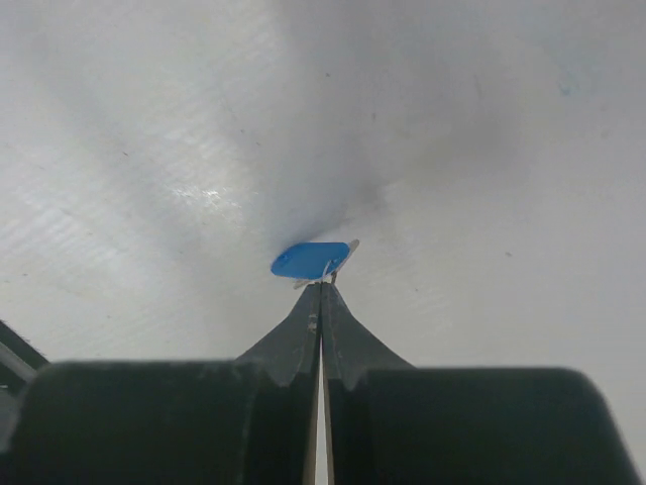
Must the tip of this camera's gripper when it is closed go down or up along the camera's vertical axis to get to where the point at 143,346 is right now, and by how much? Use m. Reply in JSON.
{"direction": "down", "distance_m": 0.039}

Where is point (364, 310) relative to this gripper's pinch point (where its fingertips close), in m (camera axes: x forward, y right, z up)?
(0.065, 0.023, -0.017)

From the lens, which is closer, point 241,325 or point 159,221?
point 159,221

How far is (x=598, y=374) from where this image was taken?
242mm

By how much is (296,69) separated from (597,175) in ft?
0.474

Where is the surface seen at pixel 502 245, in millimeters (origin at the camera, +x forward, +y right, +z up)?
(197, 89, 1)

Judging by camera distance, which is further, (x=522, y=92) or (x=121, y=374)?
(x=522, y=92)

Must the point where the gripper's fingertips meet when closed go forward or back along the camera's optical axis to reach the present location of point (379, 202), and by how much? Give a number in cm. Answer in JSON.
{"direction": "forward", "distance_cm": 3.5}

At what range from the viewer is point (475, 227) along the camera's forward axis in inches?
7.56

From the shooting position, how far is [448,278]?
0.676ft

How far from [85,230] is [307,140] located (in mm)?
116

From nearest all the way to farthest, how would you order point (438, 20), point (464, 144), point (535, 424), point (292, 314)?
1. point (535, 424)
2. point (292, 314)
3. point (438, 20)
4. point (464, 144)

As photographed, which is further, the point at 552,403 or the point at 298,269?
the point at 298,269

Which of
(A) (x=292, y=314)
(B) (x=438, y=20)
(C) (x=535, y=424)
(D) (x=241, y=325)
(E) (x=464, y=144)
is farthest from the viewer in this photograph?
(D) (x=241, y=325)

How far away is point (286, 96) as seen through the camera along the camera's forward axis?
0.162 metres

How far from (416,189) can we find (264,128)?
0.241 feet

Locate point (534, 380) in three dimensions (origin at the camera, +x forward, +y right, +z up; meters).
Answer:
(0.033, 0.018, -0.011)

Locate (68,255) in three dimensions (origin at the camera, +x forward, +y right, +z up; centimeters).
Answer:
(19.5, -12.8, -0.4)

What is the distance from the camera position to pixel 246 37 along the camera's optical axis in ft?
0.495

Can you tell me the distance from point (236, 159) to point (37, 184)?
0.302 feet

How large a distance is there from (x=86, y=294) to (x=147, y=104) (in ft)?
0.357

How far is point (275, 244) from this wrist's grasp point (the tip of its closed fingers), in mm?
54

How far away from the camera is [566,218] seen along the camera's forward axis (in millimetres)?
191

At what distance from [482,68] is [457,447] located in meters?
0.165

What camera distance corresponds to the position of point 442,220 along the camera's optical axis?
0.190 metres

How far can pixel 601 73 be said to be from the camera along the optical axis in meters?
0.160

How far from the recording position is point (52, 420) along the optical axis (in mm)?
31
